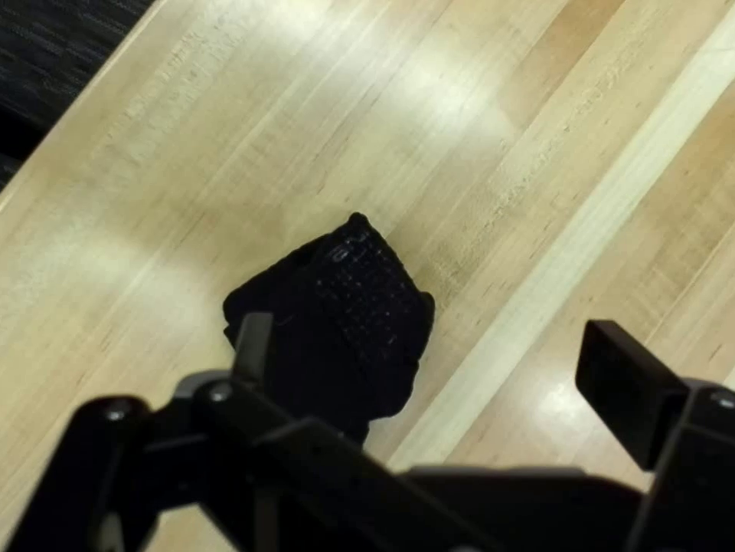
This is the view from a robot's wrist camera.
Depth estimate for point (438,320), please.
32.5cm

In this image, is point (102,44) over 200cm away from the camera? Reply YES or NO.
NO

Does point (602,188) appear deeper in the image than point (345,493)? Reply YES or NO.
YES

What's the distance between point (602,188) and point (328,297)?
17.6cm

